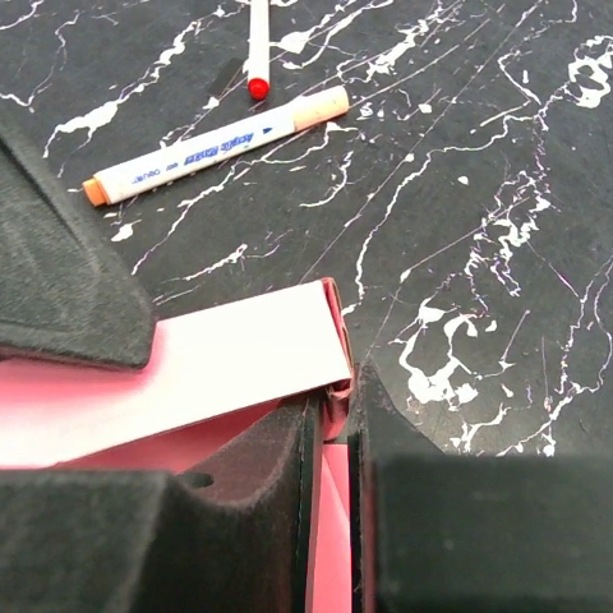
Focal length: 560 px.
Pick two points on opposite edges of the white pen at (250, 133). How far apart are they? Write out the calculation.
Actual size ~ 12.2 cm
Endpoints: (87, 195), (348, 97)
Size in the image = sqrt((348 - 87)**2 + (195 - 97)**2) = 279 px
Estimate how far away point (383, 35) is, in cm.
30.0
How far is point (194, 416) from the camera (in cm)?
10.2
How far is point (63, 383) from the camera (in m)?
0.102
